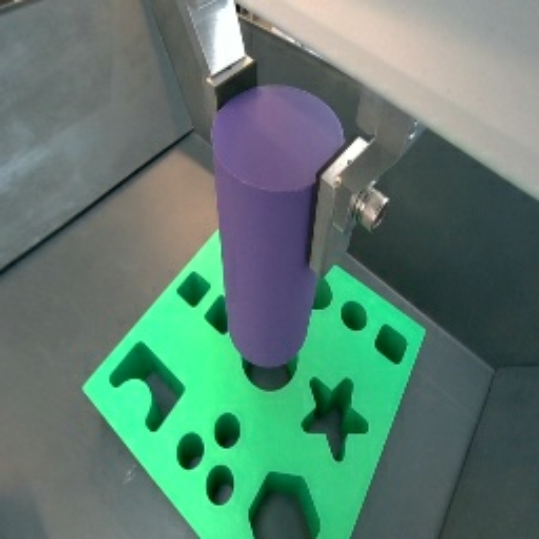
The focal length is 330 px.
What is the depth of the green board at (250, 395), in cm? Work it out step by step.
Real span ≈ 24.2 cm
Edges: (118, 346), (382, 445)
Span in pixels = √((382 − 118)² + (445 − 346)²) = 282 px
Distance = focal length × real span / span in pixels = 330 × 24.2 / 282 = 28.3 cm
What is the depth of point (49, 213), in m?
0.429
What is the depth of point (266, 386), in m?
0.340
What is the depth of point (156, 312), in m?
0.324
